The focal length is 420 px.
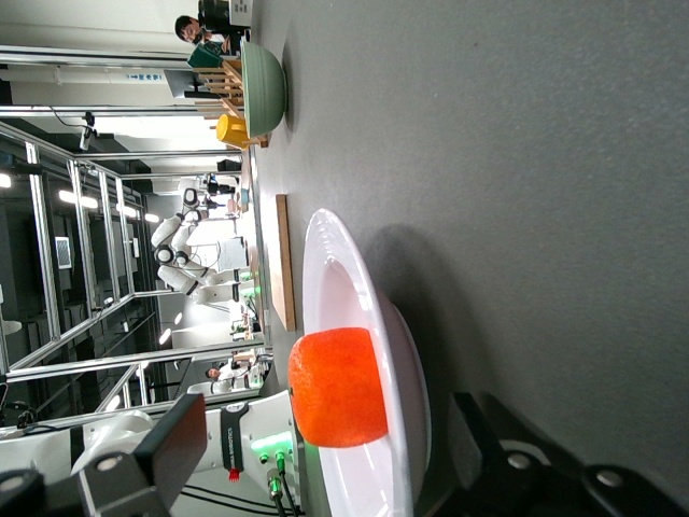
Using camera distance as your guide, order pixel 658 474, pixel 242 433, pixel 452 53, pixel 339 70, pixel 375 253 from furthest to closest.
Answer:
pixel 242 433, pixel 339 70, pixel 375 253, pixel 452 53, pixel 658 474

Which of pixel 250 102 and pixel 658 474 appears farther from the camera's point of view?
pixel 250 102

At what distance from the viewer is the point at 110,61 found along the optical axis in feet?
4.334

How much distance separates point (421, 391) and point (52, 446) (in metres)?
0.858

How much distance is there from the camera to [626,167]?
0.091 meters

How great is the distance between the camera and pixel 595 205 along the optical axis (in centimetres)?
10.0

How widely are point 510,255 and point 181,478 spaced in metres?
0.126

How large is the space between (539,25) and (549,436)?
4.59 inches

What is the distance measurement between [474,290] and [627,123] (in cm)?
7.9

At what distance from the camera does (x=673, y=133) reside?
0.265ft

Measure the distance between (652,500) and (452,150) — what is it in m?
0.123

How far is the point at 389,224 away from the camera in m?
0.238

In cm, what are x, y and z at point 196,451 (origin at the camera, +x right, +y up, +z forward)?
(-5.2, -6.6, 14.3)

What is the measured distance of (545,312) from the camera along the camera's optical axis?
0.120 metres

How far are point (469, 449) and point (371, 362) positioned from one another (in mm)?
105

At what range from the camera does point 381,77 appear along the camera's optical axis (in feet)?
0.757

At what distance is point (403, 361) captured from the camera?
164mm

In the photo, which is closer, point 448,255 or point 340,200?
point 448,255

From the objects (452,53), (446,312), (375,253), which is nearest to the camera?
(452,53)

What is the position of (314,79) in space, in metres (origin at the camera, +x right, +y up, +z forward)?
(-0.033, 0.175, 0.402)

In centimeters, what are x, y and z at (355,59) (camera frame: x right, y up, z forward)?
(0.5, 13.2, 27.4)

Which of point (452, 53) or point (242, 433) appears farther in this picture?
point (242, 433)

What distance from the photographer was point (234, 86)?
41.25 inches
